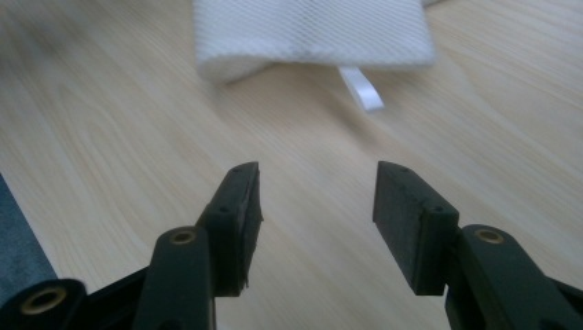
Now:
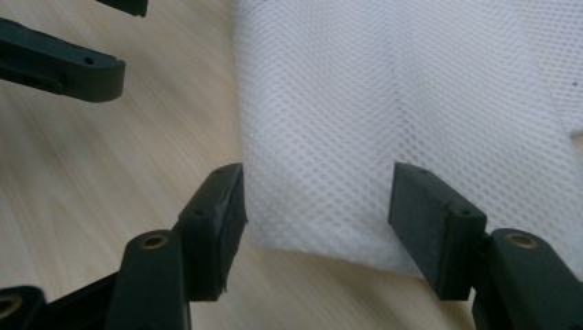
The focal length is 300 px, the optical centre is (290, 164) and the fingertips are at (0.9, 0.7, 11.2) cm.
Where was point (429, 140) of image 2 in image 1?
[323, 8]
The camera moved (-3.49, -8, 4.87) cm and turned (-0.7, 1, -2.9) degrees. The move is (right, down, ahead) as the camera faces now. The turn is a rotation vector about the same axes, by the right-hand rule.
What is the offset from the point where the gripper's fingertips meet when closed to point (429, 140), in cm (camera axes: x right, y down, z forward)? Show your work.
Match in image 1: (323, 8)
Lens distortion: small
With the camera's turn undone = (323, 8) rotated by (0.7, -1, 2.9) degrees = (326, 5)
Parallax in y = 5 - 140 = -135 px
Pixels from centre = 5 - 164 = -159 px
Depth = (focal length × move down - pixels from centre × move ahead) / parallax = (300 × (-8) - (-159) × 4.87) / (-135) = (-2400 - (-774.33)) / (-135) = -1625.67 / (-135) = 12.0 cm
Right of the camera = (x - centre x) × depth / focal length = (429 - 290) × 12.0 / 300 = 5.6 cm
Down from the camera = (y - centre y) × depth / focal length = (140 - 164) × 12.0 / 300 = -1.0 cm
From the fingertips = (right, down, depth) - fingertips = (5.6, -1.0, 12.0) - (0.9, 0.7, 11.2) = (4.7, -1.7, 0.8) cm
Between the fingers? maybe
